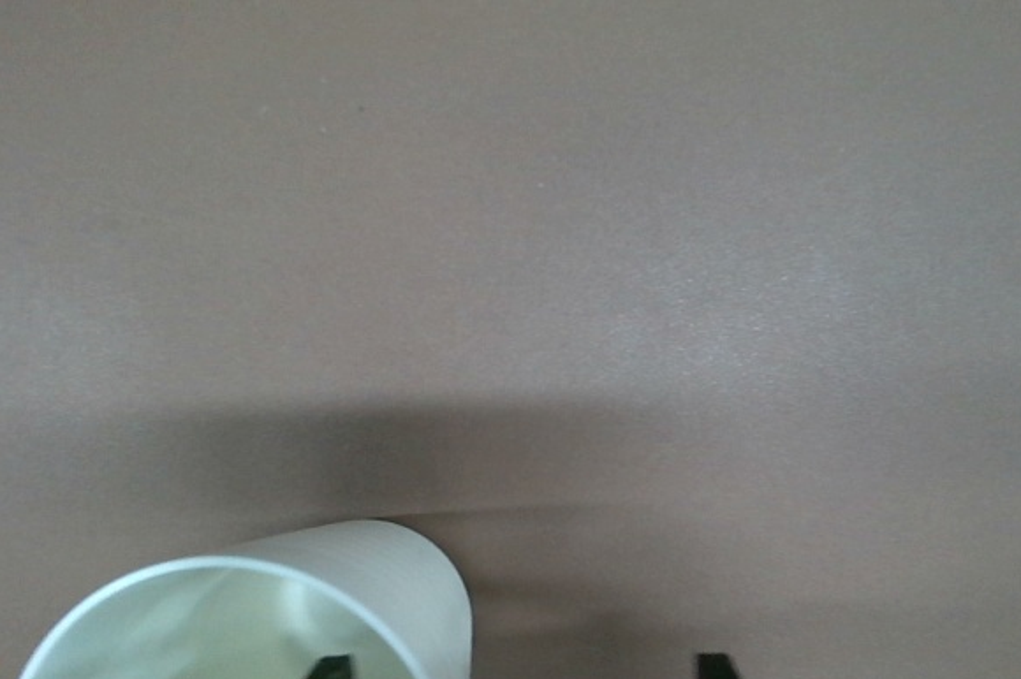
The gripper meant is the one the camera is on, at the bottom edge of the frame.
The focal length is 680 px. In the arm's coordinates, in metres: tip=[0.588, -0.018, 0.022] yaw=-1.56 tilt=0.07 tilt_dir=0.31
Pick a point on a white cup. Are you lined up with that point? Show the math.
White cup: pixel (180, 658)
Spot straight below the gripper: (528, 632)
Error right in the image ≈ -0.072 m
Error up in the image ≈ 0.012 m, after correcting for the viewing angle (in raw pixels, the point is below the landing spot)
Image right, in the arm's axes = (cos(yaw), sin(yaw)) = (cos(-1.56), sin(-1.56)) = (0.011, -1.000)
Image up, in the arm's axes = (-sin(yaw), cos(yaw)) = (1.000, 0.011)
Move = error right × image right + error up × image up = -0.072 × (0.011, -1.000) + 0.012 × (1.000, 0.011) = (0.011, 0.072) m
Goal = tip + move = (0.588, -0.018) + (0.011, 0.072) = (0.599, 0.054) m
Distance to move = √(0.011² + 0.072²) = 0.073 m
Lined up (within 0.02 m)? 0.073 ≥ 0.02, so no
